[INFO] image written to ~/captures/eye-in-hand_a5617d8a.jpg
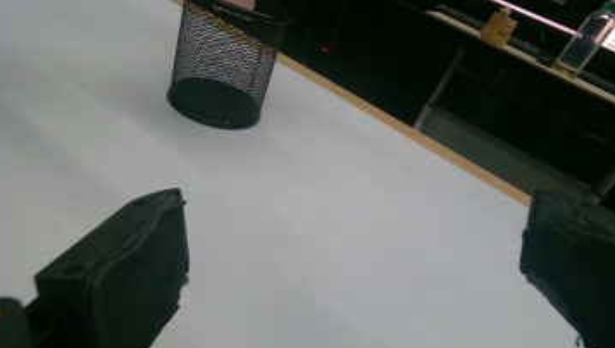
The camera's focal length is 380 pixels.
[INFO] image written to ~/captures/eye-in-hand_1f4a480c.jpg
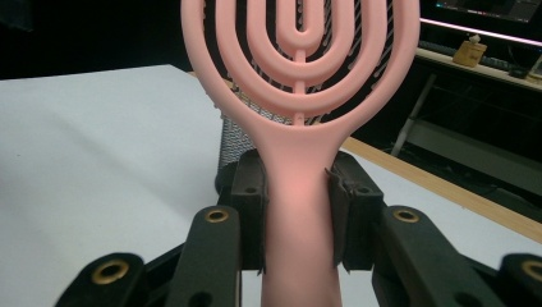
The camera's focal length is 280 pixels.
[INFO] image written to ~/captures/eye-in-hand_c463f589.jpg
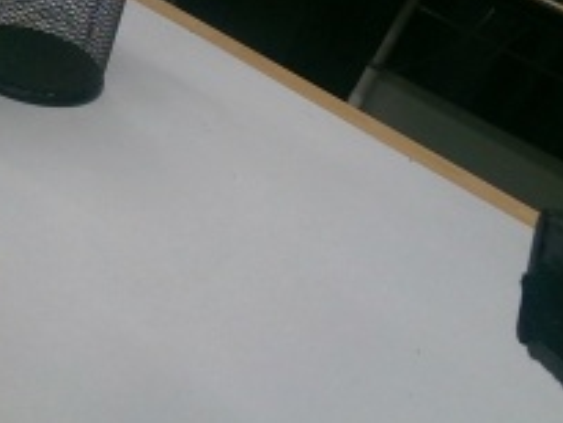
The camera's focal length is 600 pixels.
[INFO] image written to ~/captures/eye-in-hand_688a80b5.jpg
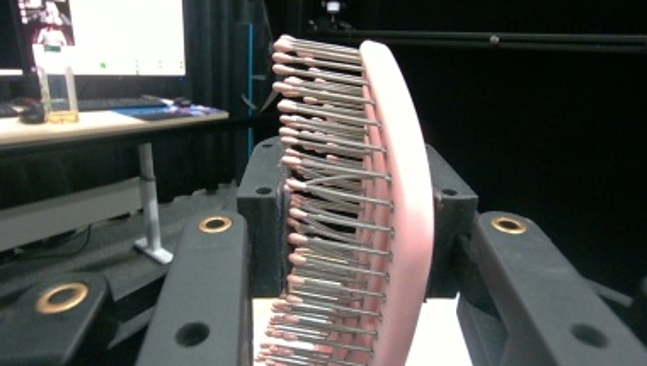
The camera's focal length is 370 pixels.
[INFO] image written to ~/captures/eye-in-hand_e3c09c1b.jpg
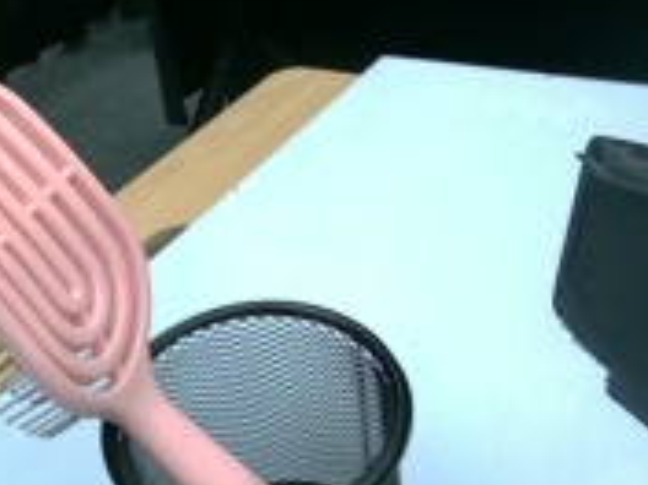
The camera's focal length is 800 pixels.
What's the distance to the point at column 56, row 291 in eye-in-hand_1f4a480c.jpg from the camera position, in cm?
Approx. 17.9cm.
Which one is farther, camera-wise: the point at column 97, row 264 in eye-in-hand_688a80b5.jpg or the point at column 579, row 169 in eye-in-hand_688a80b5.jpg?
The point at column 97, row 264 in eye-in-hand_688a80b5.jpg.
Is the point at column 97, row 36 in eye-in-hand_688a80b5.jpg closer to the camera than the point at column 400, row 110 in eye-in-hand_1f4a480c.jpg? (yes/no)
Yes.
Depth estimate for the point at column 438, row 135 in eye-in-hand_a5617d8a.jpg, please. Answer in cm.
Approx. 171.3cm.
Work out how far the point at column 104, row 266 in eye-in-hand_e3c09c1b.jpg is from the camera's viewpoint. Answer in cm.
Approx. 23.7cm.
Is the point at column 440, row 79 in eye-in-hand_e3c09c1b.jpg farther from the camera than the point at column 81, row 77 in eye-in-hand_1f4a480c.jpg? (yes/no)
Yes.
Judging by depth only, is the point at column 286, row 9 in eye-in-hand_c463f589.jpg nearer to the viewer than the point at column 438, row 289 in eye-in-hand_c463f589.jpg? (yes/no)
No.
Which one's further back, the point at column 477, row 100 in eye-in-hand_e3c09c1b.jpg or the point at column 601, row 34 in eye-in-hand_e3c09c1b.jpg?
The point at column 601, row 34 in eye-in-hand_e3c09c1b.jpg.
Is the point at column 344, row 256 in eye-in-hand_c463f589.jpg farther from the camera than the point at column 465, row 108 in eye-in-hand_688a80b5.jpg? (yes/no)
No.
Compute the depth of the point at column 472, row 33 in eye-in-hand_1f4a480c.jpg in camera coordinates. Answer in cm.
Approx. 126.5cm.
